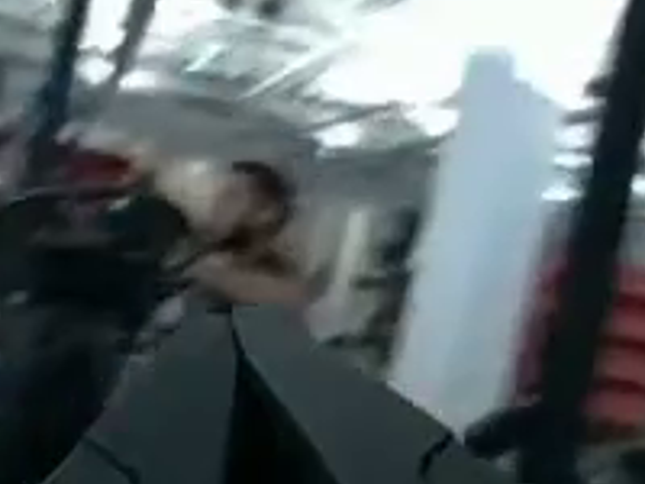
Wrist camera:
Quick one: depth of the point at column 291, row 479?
8.2 centimeters
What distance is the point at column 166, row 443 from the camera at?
7.3 centimeters
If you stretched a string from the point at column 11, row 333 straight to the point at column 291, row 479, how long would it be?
55.4 centimeters
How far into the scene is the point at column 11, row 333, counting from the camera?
60.4 centimeters
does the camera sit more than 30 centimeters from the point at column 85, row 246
yep
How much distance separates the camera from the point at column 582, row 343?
86.6 centimeters
